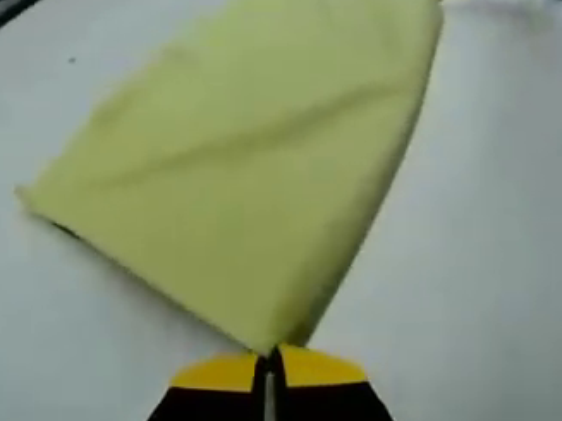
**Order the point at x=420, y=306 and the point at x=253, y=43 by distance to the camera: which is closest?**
The point at x=420, y=306.

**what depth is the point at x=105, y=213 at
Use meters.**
0.174 meters.

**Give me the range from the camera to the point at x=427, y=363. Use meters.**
0.124 meters.

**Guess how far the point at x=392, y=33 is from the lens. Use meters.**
0.252 meters.

